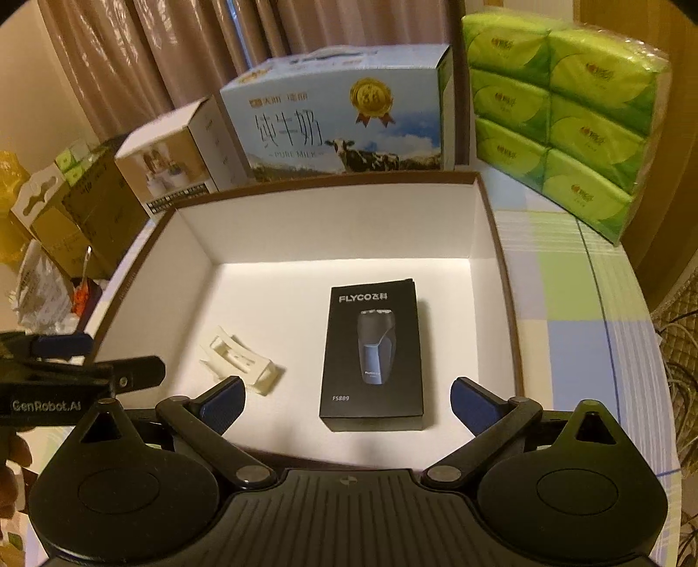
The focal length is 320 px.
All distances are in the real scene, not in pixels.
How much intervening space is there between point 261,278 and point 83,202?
947 mm

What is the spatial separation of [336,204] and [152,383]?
0.235 meters

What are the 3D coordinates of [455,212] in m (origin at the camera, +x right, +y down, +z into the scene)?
(0.104, -0.087, 0.299)

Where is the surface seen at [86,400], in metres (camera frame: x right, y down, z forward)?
(-0.123, 0.046, 0.110)

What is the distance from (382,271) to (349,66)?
0.230 meters

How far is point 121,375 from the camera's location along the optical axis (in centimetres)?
14.1

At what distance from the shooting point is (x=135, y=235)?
1088 millimetres

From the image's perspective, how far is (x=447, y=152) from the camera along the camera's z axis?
1.128 feet

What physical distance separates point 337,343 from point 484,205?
0.551 ft

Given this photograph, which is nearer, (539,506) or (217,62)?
(539,506)

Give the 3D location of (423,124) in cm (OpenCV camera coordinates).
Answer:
(7.8, -18.4, 29.8)

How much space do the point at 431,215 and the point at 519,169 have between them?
0.705ft

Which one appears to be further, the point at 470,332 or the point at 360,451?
the point at 470,332

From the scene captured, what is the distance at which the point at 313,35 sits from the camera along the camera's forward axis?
895 mm

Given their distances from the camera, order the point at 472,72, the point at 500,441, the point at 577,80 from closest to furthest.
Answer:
the point at 500,441, the point at 577,80, the point at 472,72

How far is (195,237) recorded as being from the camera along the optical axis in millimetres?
381

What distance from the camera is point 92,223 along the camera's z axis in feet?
2.769

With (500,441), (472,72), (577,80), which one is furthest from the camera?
(472,72)

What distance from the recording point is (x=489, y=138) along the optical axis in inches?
16.11

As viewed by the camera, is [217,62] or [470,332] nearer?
[470,332]

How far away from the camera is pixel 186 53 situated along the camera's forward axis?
927mm

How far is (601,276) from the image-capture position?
300 mm

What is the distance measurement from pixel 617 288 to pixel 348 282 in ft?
1.063
